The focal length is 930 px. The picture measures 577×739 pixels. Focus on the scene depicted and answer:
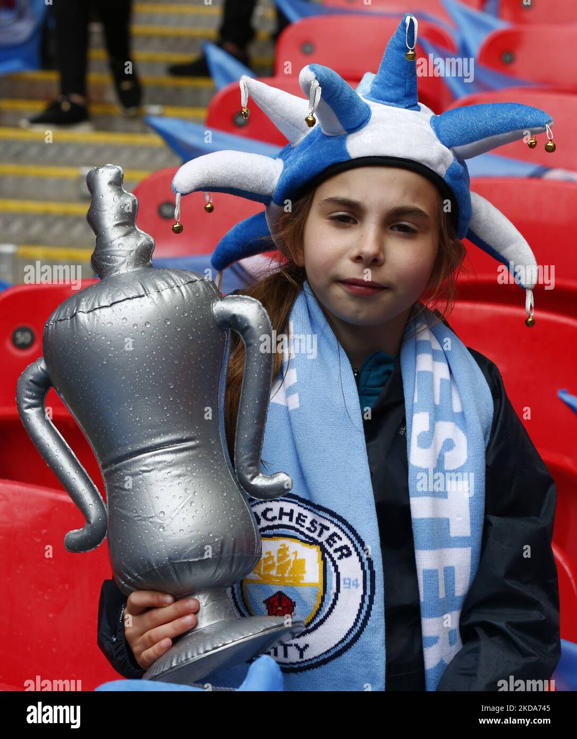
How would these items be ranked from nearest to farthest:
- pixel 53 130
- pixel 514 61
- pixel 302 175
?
pixel 302 175 < pixel 514 61 < pixel 53 130

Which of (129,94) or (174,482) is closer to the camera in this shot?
(174,482)

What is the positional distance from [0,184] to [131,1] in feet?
3.02

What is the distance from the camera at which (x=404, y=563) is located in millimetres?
1074

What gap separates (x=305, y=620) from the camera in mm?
1019

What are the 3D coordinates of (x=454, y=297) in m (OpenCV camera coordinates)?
(0.23, -0.10, 1.27)

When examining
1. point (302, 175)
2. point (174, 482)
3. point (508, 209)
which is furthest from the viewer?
point (508, 209)

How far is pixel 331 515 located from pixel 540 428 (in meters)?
0.73

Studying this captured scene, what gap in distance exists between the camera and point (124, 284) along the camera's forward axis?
85cm

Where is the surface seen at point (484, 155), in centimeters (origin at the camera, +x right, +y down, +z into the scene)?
(45, -49, 213)

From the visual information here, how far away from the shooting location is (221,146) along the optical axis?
2275 millimetres

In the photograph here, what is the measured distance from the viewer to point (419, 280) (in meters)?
1.03

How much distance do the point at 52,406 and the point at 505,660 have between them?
1.03 m

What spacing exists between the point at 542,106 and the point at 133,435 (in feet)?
5.45

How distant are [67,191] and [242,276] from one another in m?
2.08

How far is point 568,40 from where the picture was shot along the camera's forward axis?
2715mm

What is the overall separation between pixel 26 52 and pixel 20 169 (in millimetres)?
759

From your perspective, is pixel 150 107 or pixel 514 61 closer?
pixel 514 61

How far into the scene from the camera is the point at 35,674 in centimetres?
133

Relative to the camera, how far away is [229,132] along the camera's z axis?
102 inches

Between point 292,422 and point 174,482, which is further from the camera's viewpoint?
point 292,422

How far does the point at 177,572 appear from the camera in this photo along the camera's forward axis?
0.82 m
